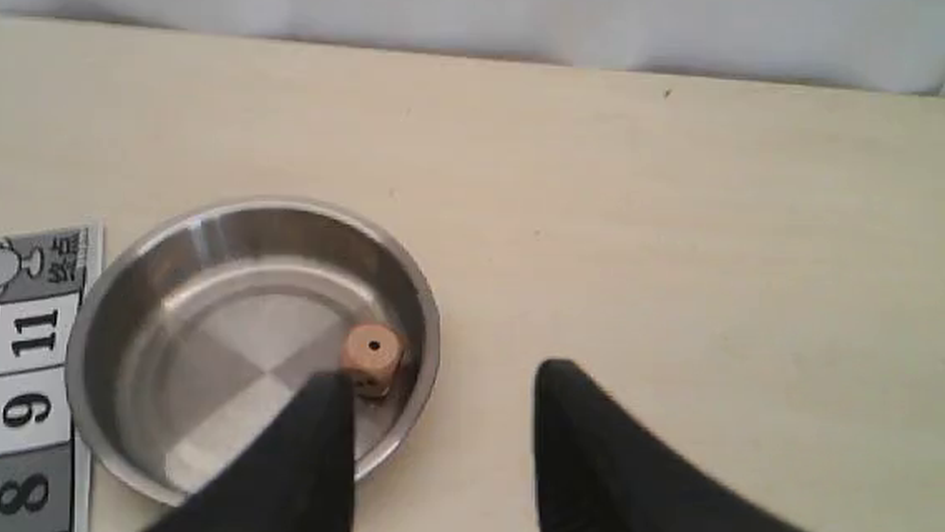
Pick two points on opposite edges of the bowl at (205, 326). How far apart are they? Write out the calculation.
True span ≈ 17.9 cm
Edges: (67, 372), (437, 320)
Apparent span = √((437 - 67)² + (372 - 320)²) = 374 px
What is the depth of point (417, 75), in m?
0.61
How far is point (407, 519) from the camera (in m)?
0.40
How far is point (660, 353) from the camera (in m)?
0.46
